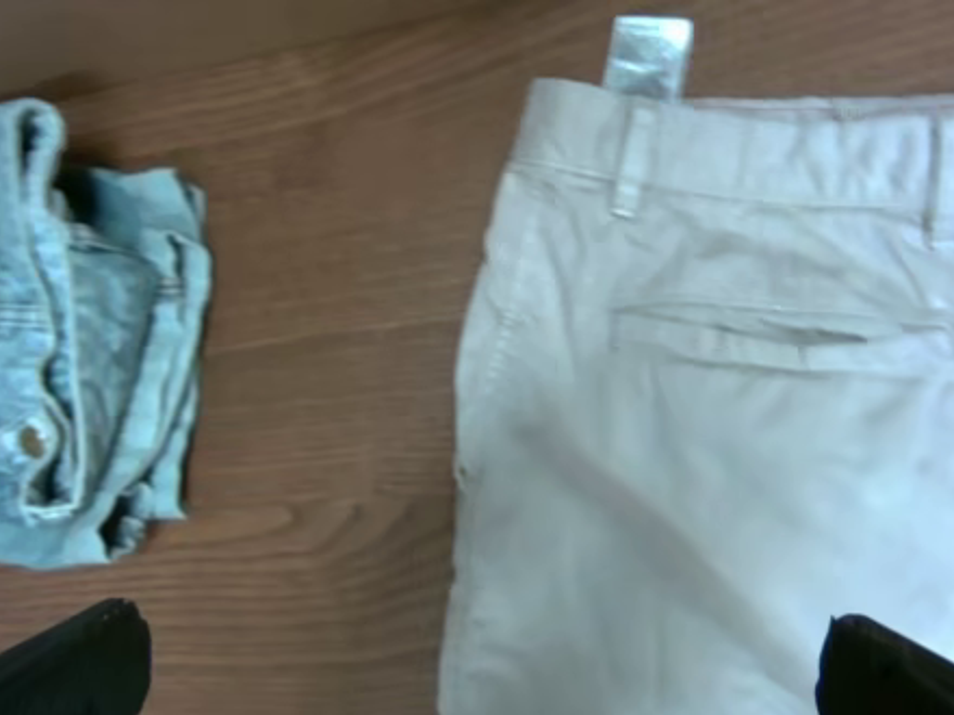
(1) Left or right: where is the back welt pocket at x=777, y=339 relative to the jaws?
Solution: right
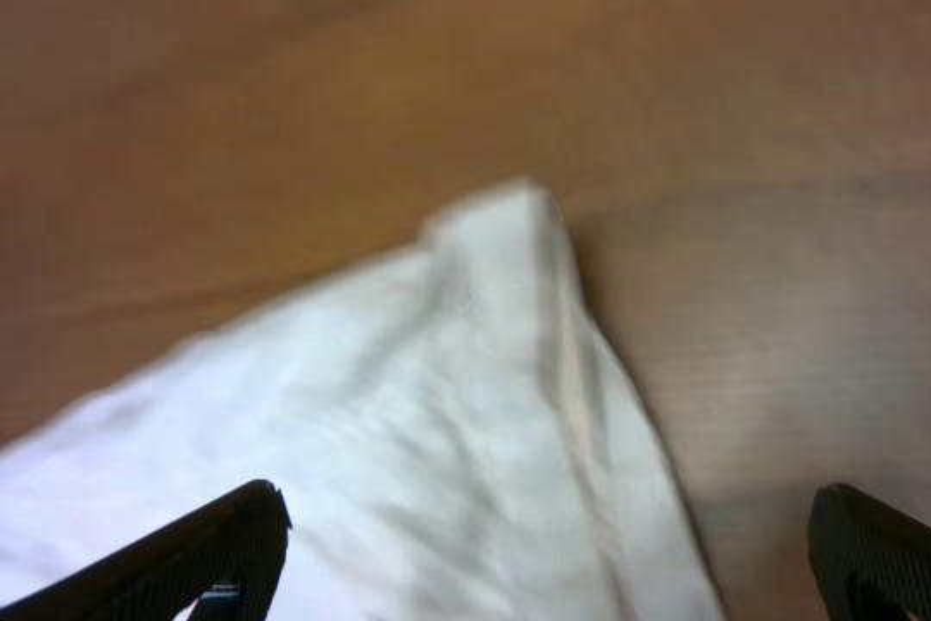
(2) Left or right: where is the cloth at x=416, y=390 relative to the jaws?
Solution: left
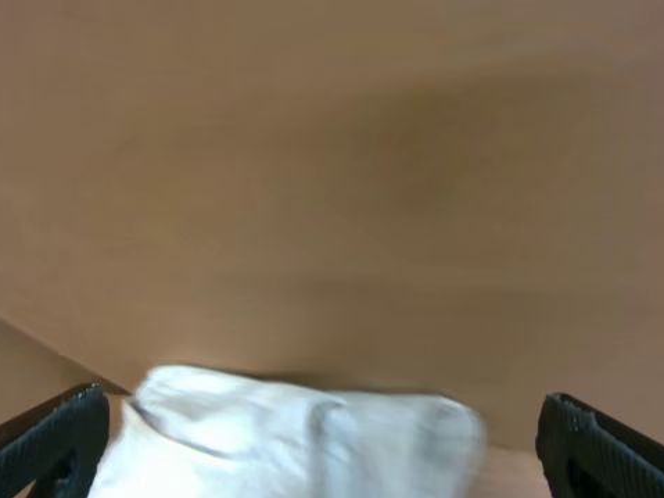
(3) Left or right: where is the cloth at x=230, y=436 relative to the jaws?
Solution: left
